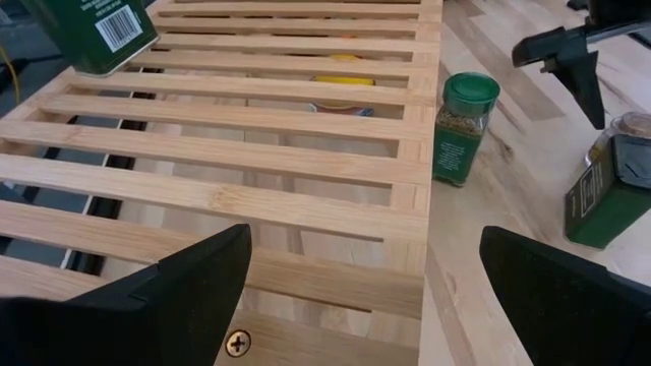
Sorting the image centre and the jar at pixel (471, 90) by x ascending, which comes first, the centre or the object?
the centre
If you covered the half of the photo that doesn't show the jar, which half would stay visible, right or left?
right
